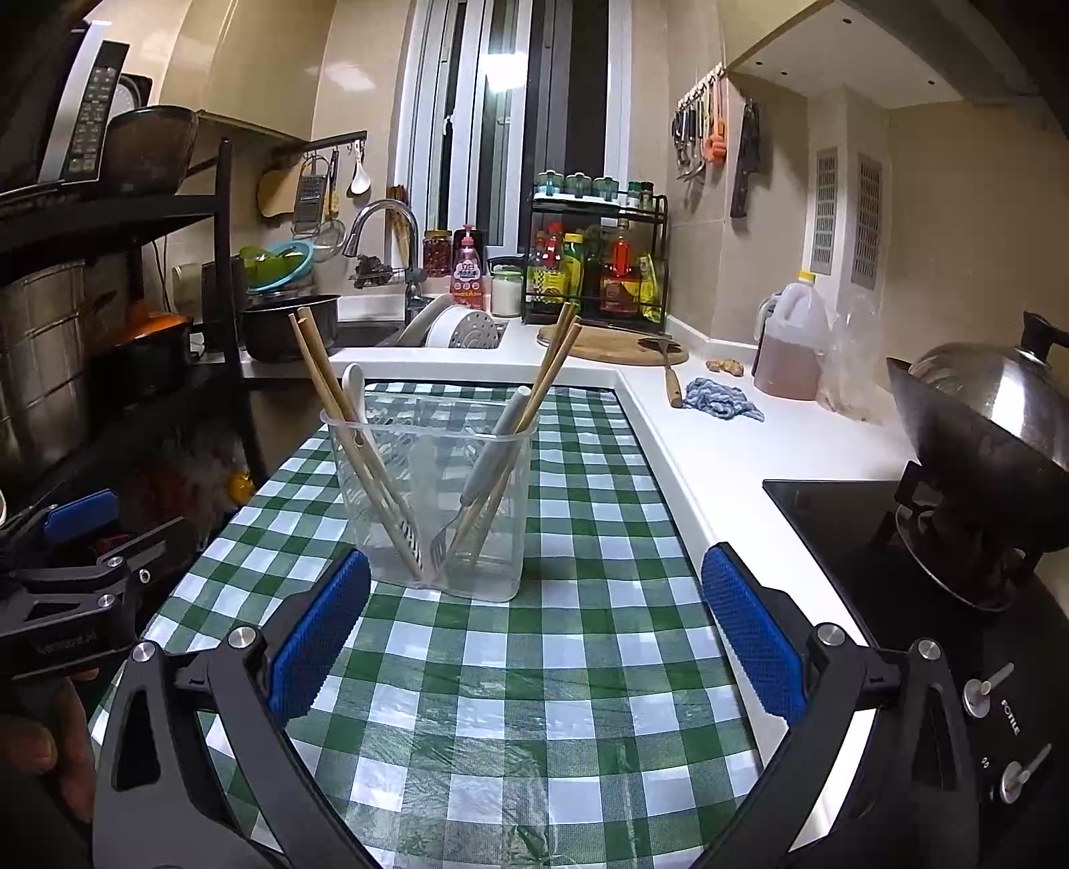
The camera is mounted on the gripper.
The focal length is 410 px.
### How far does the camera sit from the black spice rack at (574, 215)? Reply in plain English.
Its depth is about 107.4 centimeters.

